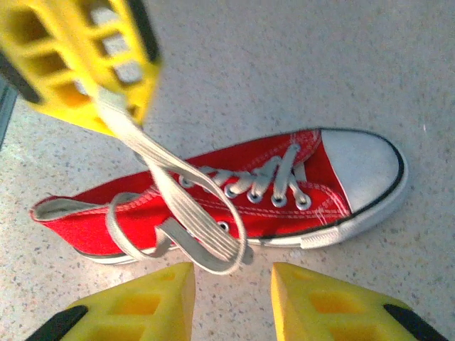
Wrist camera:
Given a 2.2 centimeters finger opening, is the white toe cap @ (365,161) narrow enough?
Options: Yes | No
No

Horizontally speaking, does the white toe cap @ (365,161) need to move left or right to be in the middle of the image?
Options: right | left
left

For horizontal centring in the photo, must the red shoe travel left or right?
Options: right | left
left

